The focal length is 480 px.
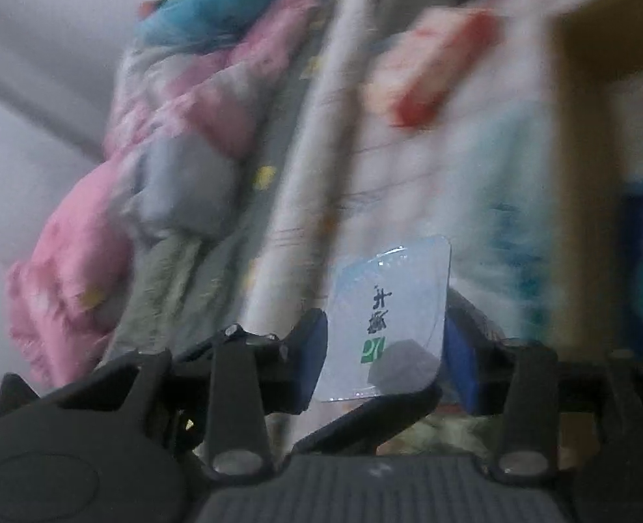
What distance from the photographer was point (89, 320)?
128.8cm

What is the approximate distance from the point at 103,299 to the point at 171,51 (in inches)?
28.57

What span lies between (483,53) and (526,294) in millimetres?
420

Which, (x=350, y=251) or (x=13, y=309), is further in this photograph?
(x=13, y=309)

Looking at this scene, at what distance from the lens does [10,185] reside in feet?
9.10

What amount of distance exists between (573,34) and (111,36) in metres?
3.45

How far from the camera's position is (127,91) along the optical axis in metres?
1.31

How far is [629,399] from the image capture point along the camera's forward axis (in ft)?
0.22

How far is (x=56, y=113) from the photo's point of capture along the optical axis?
11.043 feet

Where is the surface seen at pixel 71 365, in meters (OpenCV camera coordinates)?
(-0.694, 0.297, 1.195)

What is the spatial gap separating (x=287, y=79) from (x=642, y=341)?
3.116ft

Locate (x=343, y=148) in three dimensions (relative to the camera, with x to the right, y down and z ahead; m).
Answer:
(0.031, -0.166, 0.706)

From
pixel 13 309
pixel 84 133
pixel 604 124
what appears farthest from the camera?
pixel 84 133

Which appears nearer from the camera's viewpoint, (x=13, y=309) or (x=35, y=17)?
(x=13, y=309)

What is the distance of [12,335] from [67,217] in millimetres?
438

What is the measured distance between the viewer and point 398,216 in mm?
567

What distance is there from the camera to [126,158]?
123.8 cm

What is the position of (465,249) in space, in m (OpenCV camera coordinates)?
(0.093, -0.007, 0.306)

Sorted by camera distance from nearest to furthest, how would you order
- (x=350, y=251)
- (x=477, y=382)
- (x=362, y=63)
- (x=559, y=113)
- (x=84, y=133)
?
(x=477, y=382)
(x=559, y=113)
(x=350, y=251)
(x=362, y=63)
(x=84, y=133)

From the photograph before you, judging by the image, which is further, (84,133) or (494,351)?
(84,133)

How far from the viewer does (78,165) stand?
122.83 inches

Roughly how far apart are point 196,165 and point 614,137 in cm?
73.1

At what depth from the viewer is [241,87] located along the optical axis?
3.351ft
